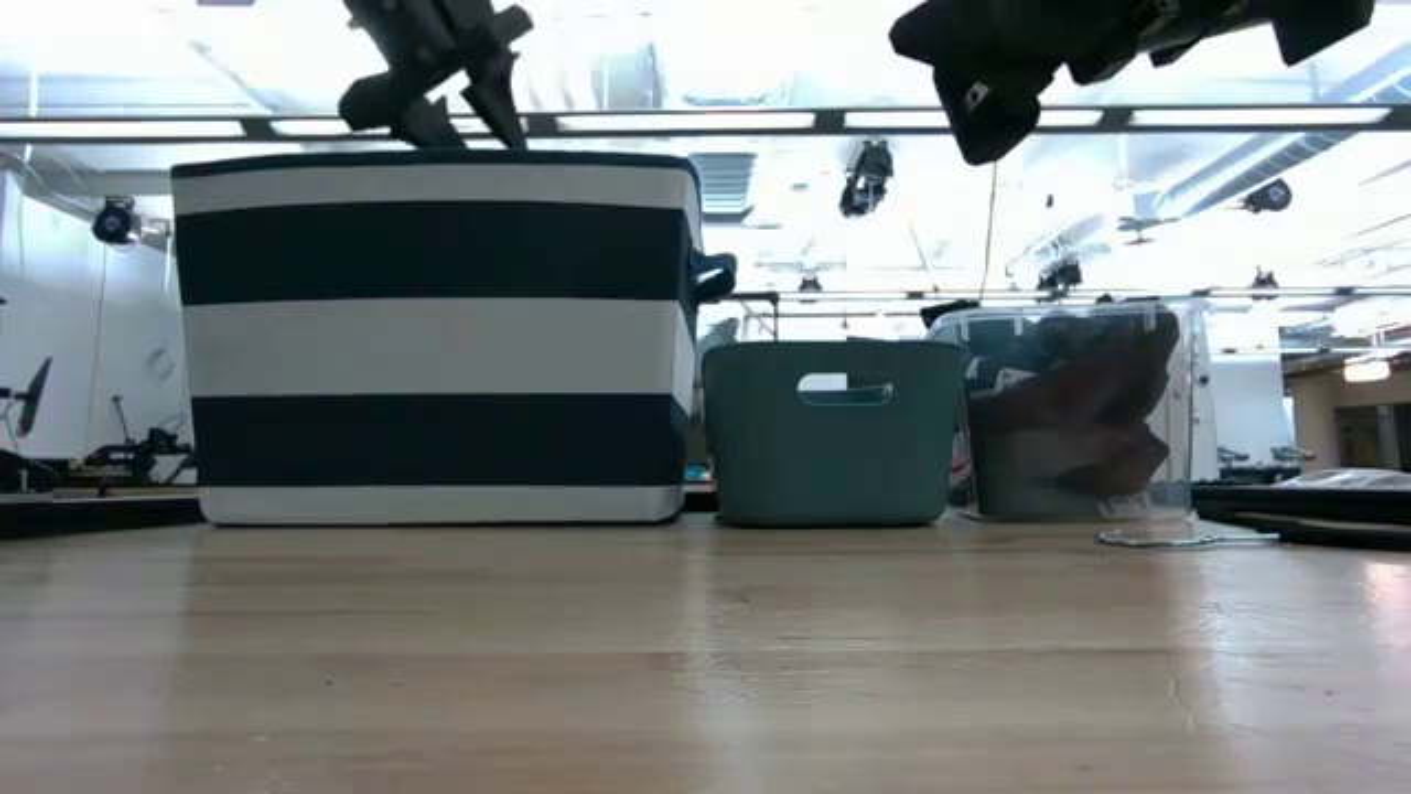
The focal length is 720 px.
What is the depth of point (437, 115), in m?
0.61
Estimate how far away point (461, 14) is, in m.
0.56
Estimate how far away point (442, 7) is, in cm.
54.9
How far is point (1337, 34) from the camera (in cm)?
31.9
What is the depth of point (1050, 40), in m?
0.28
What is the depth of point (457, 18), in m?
0.56
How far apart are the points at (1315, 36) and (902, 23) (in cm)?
20.5
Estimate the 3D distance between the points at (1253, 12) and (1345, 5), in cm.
4.3
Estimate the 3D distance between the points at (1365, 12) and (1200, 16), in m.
0.08
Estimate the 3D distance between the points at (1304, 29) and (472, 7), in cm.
54.1
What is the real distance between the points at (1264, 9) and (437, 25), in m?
0.51
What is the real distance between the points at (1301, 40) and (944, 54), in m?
0.18
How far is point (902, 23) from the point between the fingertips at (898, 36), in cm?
0.6
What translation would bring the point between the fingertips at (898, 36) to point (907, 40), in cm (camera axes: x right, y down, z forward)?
0.2, 0.4, -0.5
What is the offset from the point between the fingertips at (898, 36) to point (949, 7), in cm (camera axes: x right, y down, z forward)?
1.8, -0.8, -0.7
